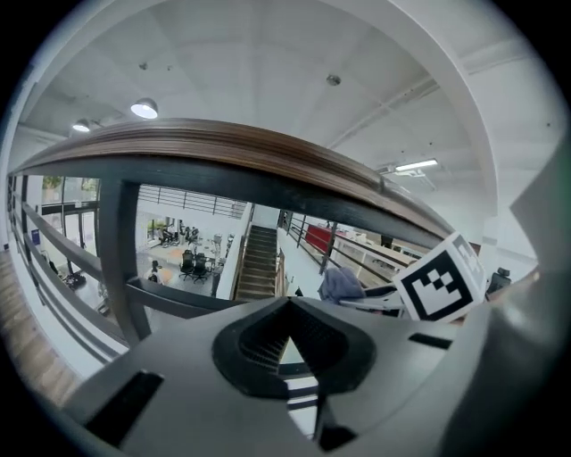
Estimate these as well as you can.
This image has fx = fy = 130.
Q: If I'm looking through this camera, how far away is the spot at (383, 158)? Measure in m.
A: approximately 4.01 m
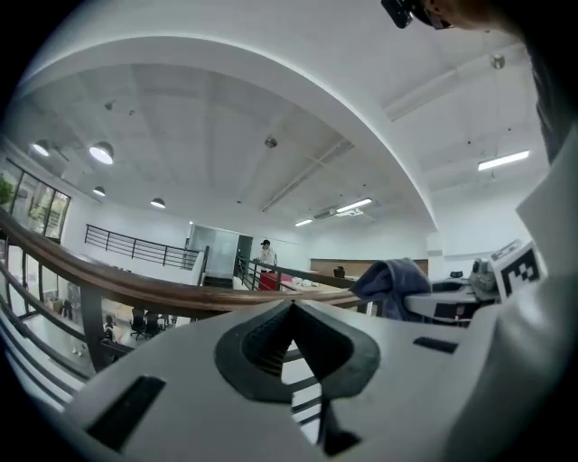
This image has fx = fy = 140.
Q: If I'm looking through this camera, how far away is the spot at (243, 149)? Measure in m.
A: approximately 3.36 m
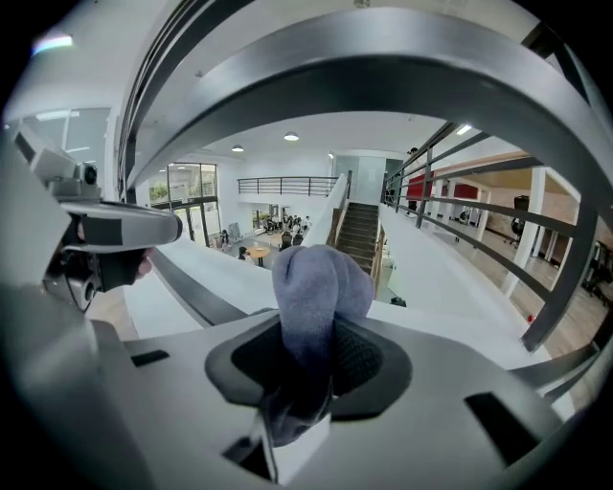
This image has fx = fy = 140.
Q: If I'm looking through this camera, how far away is the spot at (370, 219)? Measure in m.
A: approximately 5.16 m
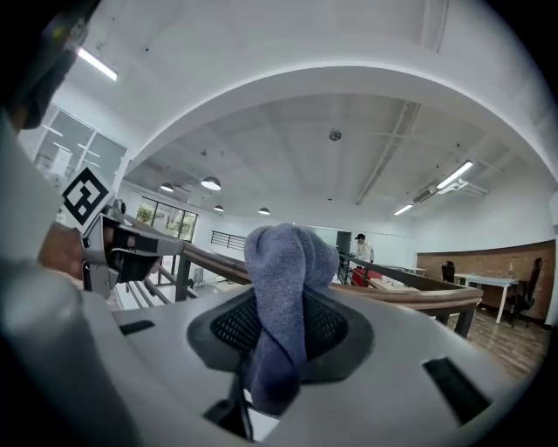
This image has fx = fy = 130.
Q: If I'm looking through this camera, how far away is the spot at (213, 137)? Measure in m.
A: approximately 3.54 m
